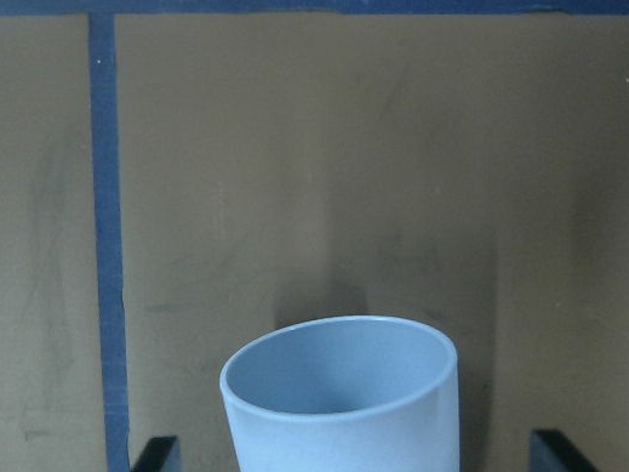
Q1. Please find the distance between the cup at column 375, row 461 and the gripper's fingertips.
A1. 0.8 cm.

